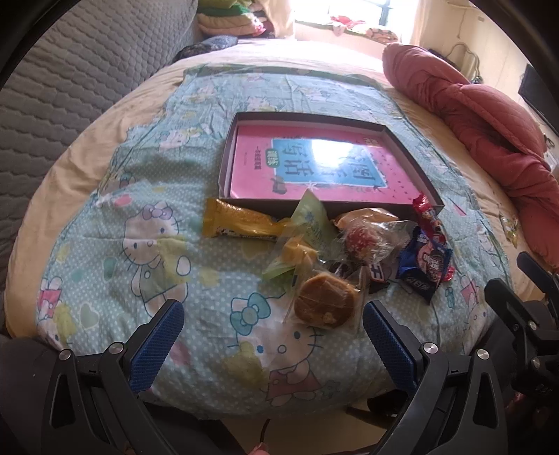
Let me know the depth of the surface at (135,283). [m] 0.182 m
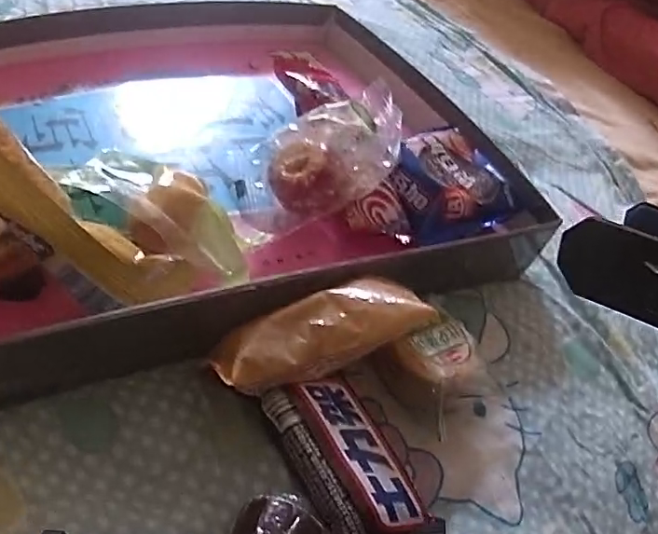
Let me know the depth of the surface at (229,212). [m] 0.241 m
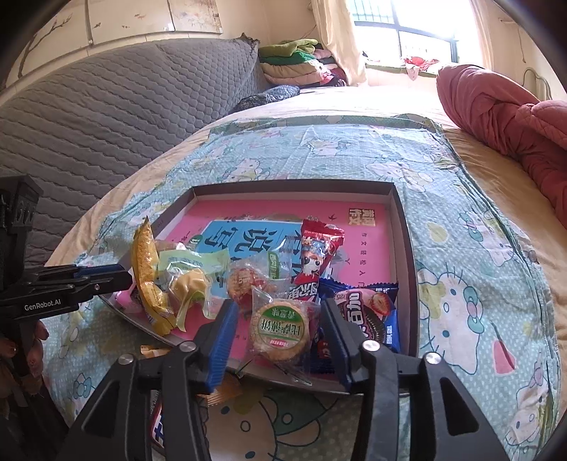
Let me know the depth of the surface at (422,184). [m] 0.270 m
